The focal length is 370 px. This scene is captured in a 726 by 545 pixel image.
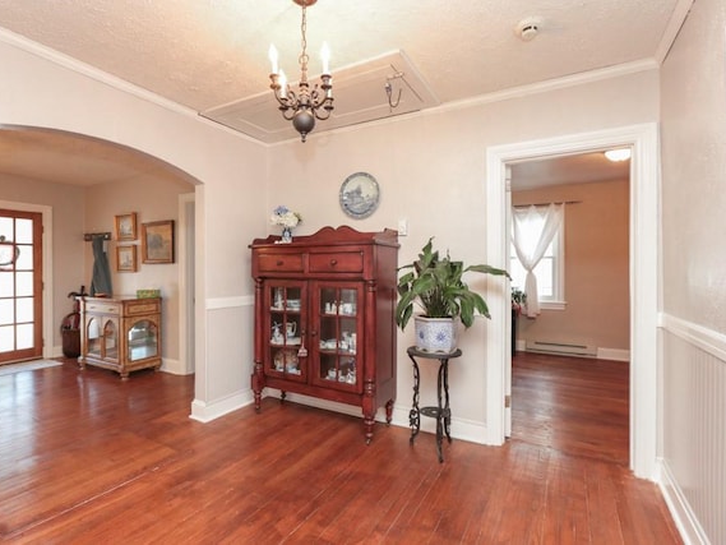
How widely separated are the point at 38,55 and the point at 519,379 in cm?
479

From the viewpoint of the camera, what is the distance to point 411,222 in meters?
2.87

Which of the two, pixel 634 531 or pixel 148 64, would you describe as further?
pixel 148 64

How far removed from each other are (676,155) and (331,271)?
207cm

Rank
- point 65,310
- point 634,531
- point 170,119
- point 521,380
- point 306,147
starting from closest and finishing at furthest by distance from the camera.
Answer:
point 634,531
point 170,119
point 306,147
point 521,380
point 65,310

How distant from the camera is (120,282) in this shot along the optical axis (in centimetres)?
498

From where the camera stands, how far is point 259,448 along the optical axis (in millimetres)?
2501

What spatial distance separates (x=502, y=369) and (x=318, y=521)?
1513 millimetres

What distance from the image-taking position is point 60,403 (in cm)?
327

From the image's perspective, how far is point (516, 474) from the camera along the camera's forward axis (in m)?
2.22

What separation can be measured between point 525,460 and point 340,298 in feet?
5.27

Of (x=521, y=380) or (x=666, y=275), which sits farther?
(x=521, y=380)

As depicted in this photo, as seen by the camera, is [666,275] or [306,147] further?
[306,147]

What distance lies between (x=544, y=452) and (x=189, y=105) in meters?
3.52

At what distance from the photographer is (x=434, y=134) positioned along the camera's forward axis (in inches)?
109

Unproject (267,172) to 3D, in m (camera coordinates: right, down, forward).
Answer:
(-0.92, -0.95, 3.55)

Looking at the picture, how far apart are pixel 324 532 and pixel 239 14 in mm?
2465

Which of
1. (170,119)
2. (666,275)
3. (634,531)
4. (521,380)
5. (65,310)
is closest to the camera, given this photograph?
(634,531)

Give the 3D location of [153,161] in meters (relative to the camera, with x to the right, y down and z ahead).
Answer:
(-1.55, -0.82, 2.73)

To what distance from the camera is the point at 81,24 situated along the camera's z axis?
1869 mm

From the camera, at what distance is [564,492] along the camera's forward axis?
6.70 ft

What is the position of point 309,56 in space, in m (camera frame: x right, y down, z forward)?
(-0.31, -1.25, 2.16)

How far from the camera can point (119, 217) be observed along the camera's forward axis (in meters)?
4.90
